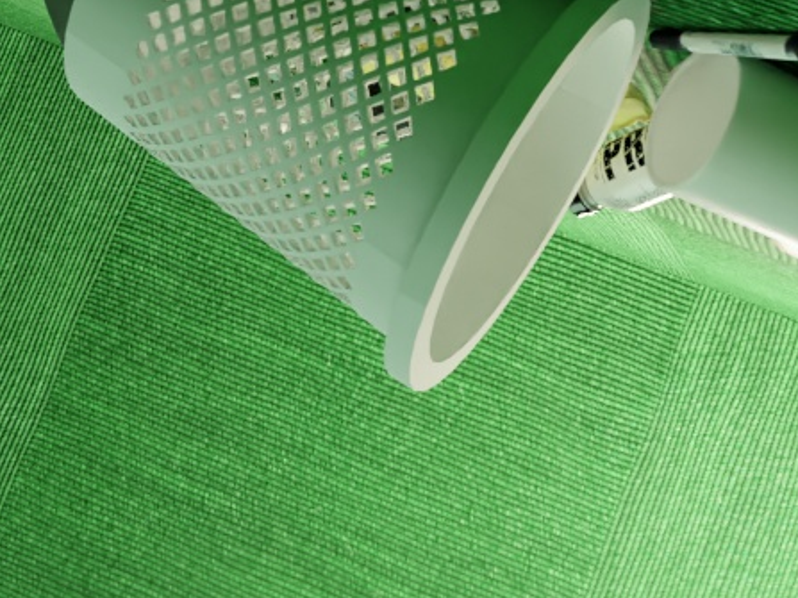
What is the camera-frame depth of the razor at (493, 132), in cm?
93.9
